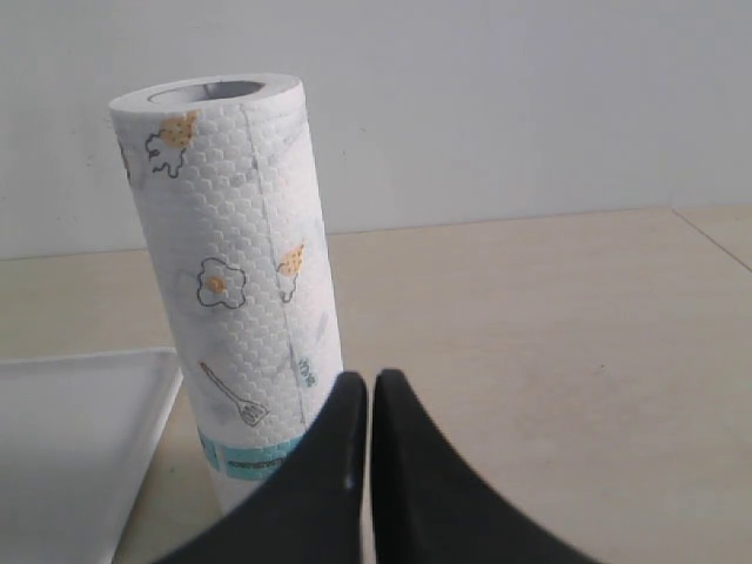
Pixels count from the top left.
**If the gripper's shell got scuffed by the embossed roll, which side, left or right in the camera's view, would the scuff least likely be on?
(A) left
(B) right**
(B) right

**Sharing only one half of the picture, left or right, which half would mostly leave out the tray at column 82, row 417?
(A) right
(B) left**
(A) right

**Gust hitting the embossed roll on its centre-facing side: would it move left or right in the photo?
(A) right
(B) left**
(B) left

